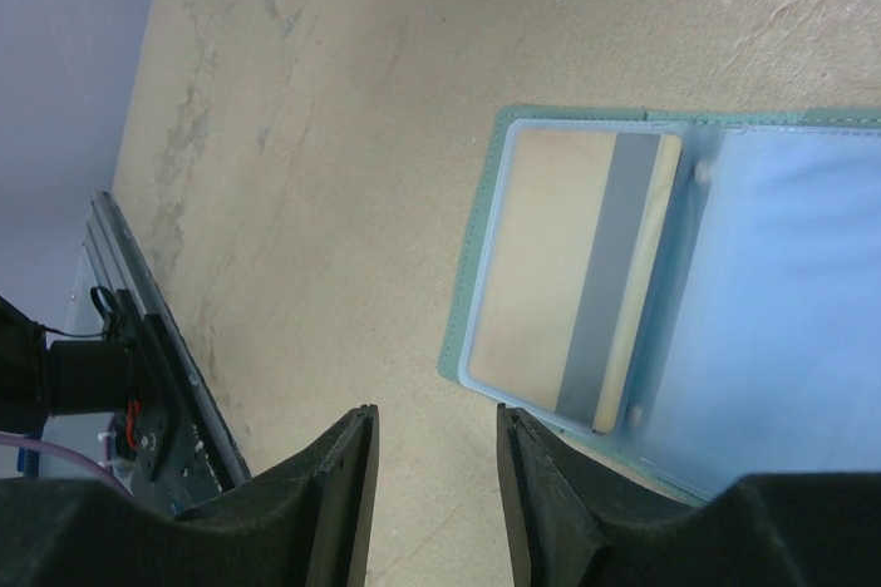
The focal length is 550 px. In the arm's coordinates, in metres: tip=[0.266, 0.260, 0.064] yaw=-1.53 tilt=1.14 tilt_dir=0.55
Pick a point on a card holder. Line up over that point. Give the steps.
Card holder: at (796, 373)
Where the gripper would land: (553, 418)
Error right in the picture ~ 0.076 m
Error up in the picture ~ 0.013 m
Picture right, in the arm's axes = (cos(yaw), sin(yaw)) = (cos(-1.53), sin(-1.53)) = (0.041, -0.999)
Picture up, in the arm's axes = (-sin(yaw), cos(yaw)) = (0.999, 0.041)
Move = error right * picture right + error up * picture up = 0.076 * (0.041, -0.999) + 0.013 * (0.999, 0.041) = (0.016, -0.075) m
Goal = tip + move = (0.266, 0.260) + (0.016, -0.075) = (0.282, 0.185) m
Length of the move = sqrt(0.016**2 + (-0.075)**2) = 0.077 m
Lined up before moving (within 0.02 m)? 0.077 >= 0.02, so no
